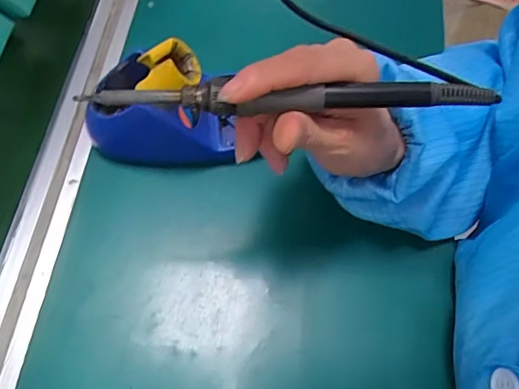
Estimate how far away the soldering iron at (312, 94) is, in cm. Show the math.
Edges: (73, 96), (501, 96)
Actual size parallel to the image plane ≈ 21.8 cm
Apparent size = 501 − 73 = 428 px
Focal length ≈ 480 px
Distance = focal length × actual size ÷ apparent size = 480 × 21.8 ÷ 428 = 24.4 cm
